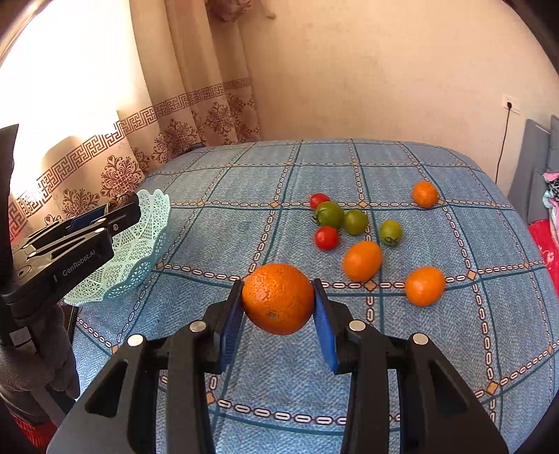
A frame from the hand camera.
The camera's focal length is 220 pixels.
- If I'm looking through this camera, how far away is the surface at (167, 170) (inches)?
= 18.7
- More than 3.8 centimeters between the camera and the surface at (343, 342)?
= yes
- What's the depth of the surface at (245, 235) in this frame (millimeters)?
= 274
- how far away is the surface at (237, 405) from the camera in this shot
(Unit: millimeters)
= 127
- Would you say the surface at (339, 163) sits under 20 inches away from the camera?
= yes
